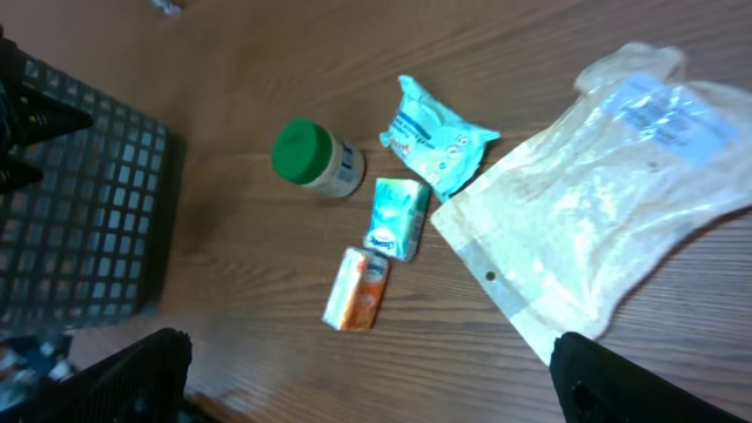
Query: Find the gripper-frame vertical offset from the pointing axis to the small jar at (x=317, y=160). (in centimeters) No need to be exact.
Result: down 4 cm
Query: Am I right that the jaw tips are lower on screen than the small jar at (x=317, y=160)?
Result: yes
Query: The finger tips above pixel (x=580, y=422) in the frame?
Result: yes
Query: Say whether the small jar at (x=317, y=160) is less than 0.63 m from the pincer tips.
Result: yes
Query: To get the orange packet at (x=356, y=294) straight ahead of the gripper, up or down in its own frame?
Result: down
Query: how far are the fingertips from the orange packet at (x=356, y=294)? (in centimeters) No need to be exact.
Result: approx. 26 cm
